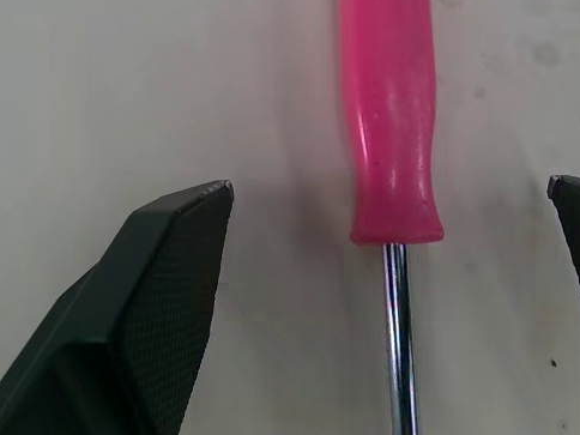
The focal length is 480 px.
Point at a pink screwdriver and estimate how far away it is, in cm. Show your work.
Position in the image: (387, 52)
Edges: (354, 153), (430, 148)
Apparent span = sqrt((430 - 354)^2 + (153 - 148)^2) = 76 px
Actual span: about 1.7 cm
Depth = focal length * actual span / apparent span = 480 * 1.7 / 76 = 10.7 cm
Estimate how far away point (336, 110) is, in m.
0.112
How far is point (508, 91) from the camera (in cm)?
11.7
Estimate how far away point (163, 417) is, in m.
0.065
